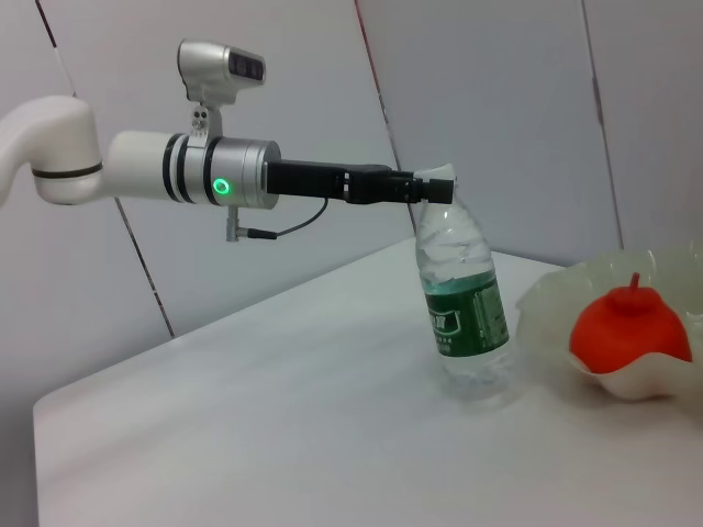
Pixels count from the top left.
> For this image, determine the depth of the spot at (578, 474). In millimeters, please.
446 mm
> Please identify which of the bottle at pixel (467, 318) and the spot at (182, 368) is nearest the camera.
the bottle at pixel (467, 318)
> What's the camera's distance to the spot at (433, 245) (millimeters)?
508 mm
> What is the depth value of the spot at (141, 222) (millimeters)?
893 mm
> I want to know how far the spot at (569, 192) is from the camera. In millimeters, please.
732 mm
> Any idea how far the spot at (426, 58) is from the bottle at pixel (467, 318) (millimeters)?
468 mm
> Check whether the distance from the camera to the spot at (426, 58) exceeds 600 mm. Write 1 for yes and 0 for no.
1
> Looking at this photo, what's the depth of the spot at (335, 408) (millimeters)?
619 mm
